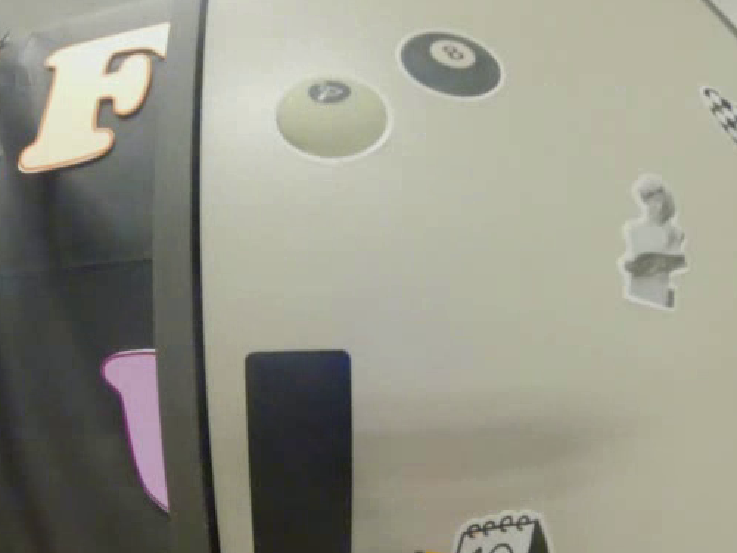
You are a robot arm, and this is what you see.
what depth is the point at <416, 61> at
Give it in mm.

180mm.

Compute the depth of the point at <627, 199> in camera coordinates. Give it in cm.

17.1cm.

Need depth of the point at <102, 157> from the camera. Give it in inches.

24.5in.

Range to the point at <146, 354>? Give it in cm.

56.6cm.

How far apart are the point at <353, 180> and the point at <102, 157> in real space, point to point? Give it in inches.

24.3in.

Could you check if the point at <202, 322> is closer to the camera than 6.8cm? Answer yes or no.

No.

